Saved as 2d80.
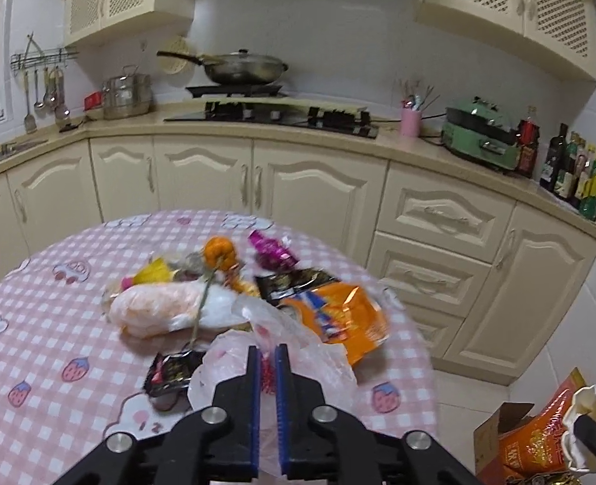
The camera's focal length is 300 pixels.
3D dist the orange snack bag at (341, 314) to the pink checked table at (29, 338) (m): 0.33
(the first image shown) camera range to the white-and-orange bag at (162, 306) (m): 0.24
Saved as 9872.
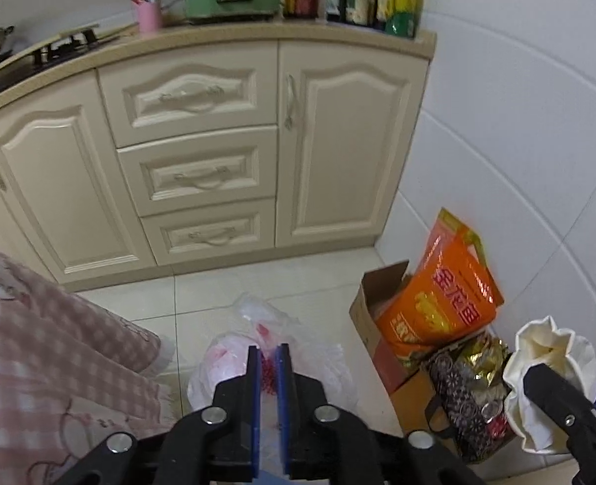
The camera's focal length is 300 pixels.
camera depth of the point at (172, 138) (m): 0.66
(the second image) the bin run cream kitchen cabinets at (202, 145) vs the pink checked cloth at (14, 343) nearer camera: pink checked cloth
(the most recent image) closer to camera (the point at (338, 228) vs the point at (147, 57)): point at (147, 57)
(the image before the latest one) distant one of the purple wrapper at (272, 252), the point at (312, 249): point at (312, 249)
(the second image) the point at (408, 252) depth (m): 0.98
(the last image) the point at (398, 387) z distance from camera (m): 0.73
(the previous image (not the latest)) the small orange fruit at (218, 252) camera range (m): 0.31
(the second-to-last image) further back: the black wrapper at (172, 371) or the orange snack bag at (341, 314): orange snack bag
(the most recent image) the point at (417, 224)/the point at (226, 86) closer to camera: point at (226, 86)
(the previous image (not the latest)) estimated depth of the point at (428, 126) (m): 1.16
